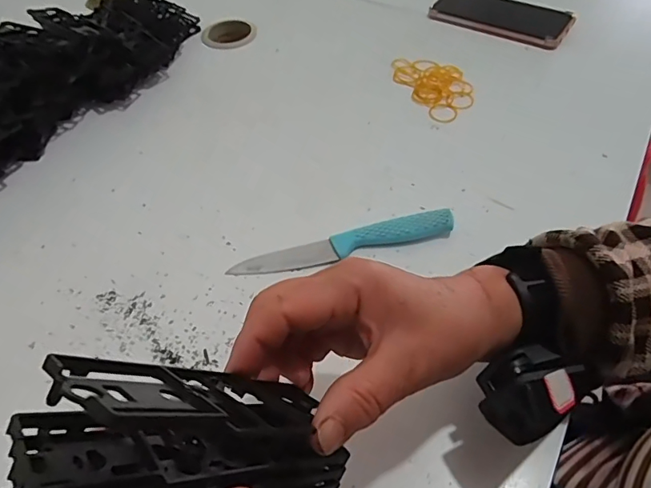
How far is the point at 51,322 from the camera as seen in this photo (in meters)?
0.369

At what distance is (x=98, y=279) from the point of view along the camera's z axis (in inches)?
15.38

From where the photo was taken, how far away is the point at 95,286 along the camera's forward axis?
38.7 cm

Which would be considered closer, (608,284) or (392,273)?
(392,273)

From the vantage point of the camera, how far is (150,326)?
360mm

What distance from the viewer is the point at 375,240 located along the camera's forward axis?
38.4 centimetres

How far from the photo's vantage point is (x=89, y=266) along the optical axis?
400mm

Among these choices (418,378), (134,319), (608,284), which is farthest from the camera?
(134,319)

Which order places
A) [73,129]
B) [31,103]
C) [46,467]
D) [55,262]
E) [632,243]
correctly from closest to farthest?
[46,467]
[632,243]
[55,262]
[31,103]
[73,129]

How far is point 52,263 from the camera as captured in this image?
403mm

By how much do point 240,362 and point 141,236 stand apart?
9.84 inches

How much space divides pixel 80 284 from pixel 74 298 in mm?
12

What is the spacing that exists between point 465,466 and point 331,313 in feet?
0.497

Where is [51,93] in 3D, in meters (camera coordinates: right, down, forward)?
(-0.260, -0.143, 0.471)

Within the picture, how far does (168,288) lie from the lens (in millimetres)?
380

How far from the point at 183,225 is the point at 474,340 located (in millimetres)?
282

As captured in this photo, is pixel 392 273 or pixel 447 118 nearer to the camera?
pixel 392 273

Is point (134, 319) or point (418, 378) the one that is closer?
point (418, 378)

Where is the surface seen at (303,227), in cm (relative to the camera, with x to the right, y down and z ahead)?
(-1.9, -1.4, 41.7)

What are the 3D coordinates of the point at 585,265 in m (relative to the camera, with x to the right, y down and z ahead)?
(0.147, 0.012, 0.267)

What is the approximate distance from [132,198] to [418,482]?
335mm

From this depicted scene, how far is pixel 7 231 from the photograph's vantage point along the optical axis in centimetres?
42.6

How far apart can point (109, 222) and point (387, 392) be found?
324mm
